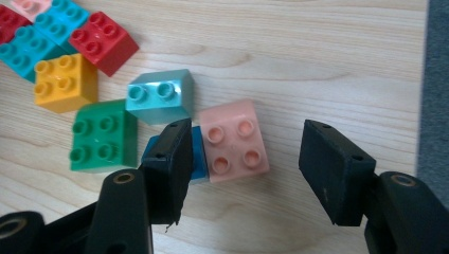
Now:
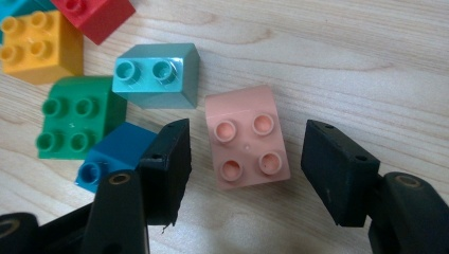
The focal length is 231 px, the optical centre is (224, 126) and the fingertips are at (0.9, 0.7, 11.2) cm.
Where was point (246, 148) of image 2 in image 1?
[232, 147]
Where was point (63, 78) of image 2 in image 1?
[84, 106]
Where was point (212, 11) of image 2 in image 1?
[201, 43]
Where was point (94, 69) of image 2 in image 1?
[107, 96]
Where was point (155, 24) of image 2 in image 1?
[155, 57]
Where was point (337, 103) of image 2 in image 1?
[308, 107]
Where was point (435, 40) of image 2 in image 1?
[380, 52]
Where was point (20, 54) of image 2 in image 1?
[50, 89]
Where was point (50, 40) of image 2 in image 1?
[73, 76]
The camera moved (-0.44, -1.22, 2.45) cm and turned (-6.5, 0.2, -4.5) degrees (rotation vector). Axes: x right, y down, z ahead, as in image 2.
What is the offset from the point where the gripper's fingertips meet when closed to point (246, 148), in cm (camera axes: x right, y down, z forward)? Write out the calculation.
In image 1: (232, 147)
Lens distortion: small
Corrected for the turn = (232, 147) rotated by (6.5, -0.2, 4.5) degrees = (231, 121)
Parallax in y = 121 − 148 = -27 px
Pixels from centre = 121 − 126 = -5 px
Depth = (focal length × move down − pixels from centre × move ahead) ÷ parallax = (231 × (-1.22) − (-5) × 2.45) ÷ (-27) = (-281.82 − (-12.25)) ÷ (-27) = -269.57 ÷ (-27) = 10.0 cm
Right of the camera = (x − centre x) × depth ÷ focal length = (246 − 224) × 10.0 ÷ 231 = 1.0 cm
Down from the camera = (y − centre y) × depth ÷ focal length = (148 − 126) × 10.0 ÷ 231 = 1.0 cm
From the fingertips = (right, down, depth) − fingertips = (1.0, 1.0, 10.0) − (0.9, 0.7, 11.2) = (0.1, 0.3, -1.2) cm
Between the fingers? yes
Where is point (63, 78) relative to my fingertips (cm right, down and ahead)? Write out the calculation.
In image 1: (84, 106)
Lens distortion: small, but there's too little parallax to triangulate reliably
Estimated depth ≈ 11.9 cm
Right of the camera = (x − centre x) × depth ÷ focal length = (63 − 224) × 11.9 ÷ 231 = -8.3 cm
Down from the camera = (y − centre y) × depth ÷ focal length = (78 − 126) × 11.9 ÷ 231 = -2.5 cm
From the fingertips = (right, down, depth) − fingertips = (-8.3, -2.5, 11.9) − (0.9, 0.7, 11.2) = (-9.2, -3.2, 0.7) cm
Between the fingers? no
